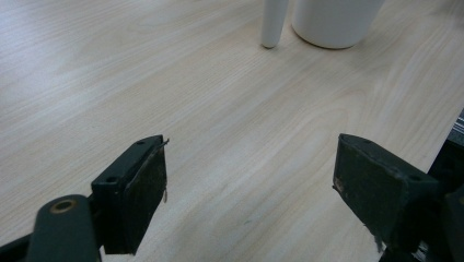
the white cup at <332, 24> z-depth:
19.8 cm
